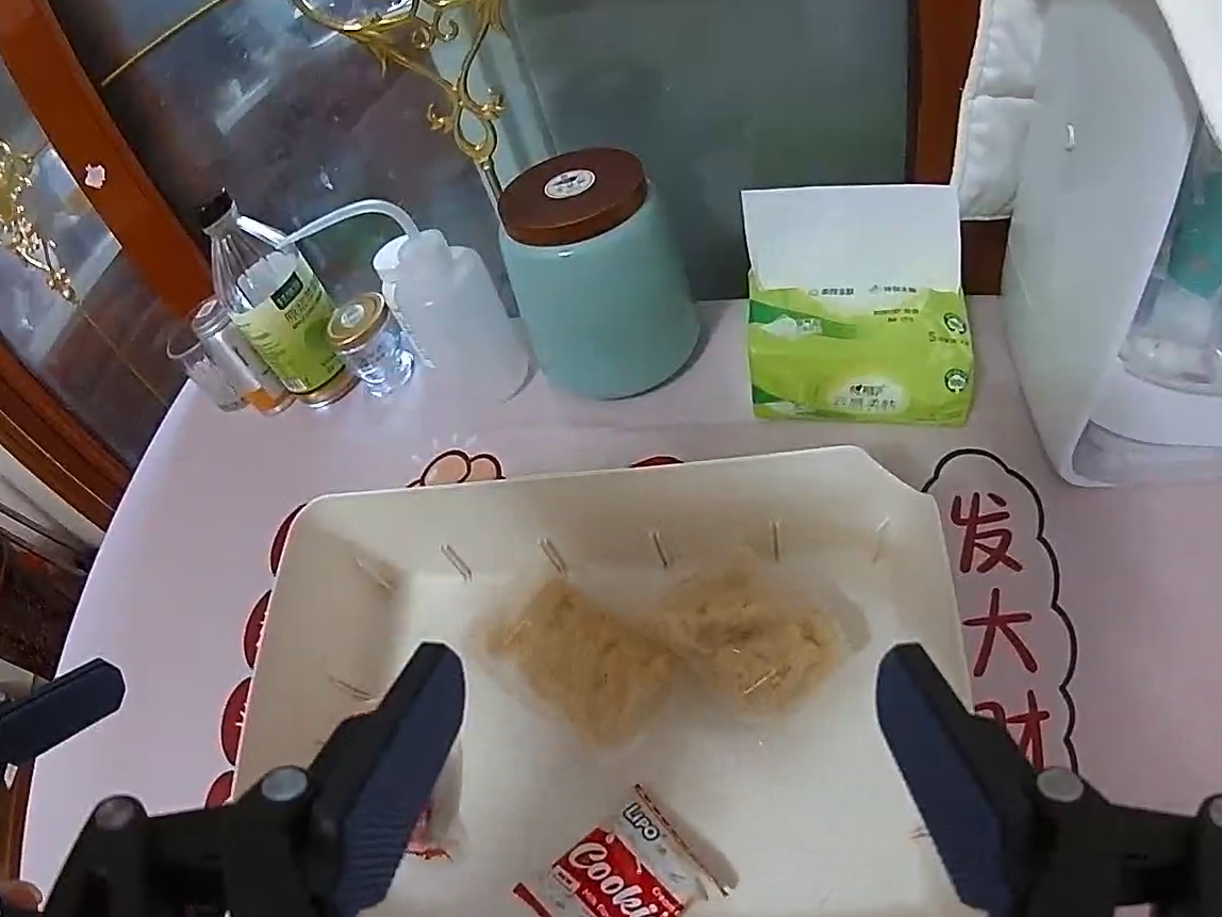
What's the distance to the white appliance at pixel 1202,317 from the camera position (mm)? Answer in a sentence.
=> The z-distance from the camera to the white appliance at pixel 1202,317 is 239 millimetres.
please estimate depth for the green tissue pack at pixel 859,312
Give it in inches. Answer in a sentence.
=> In camera coordinates, the green tissue pack at pixel 859,312 has a depth of 13.1 inches.
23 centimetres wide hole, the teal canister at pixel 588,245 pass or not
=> yes
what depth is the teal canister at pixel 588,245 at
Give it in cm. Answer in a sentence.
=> The teal canister at pixel 588,245 is at a depth of 32.3 centimetres.
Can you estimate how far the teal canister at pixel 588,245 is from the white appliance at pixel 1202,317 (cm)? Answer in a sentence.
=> The 3D distance between the white appliance at pixel 1202,317 and the teal canister at pixel 588,245 comes to 32.4 centimetres.
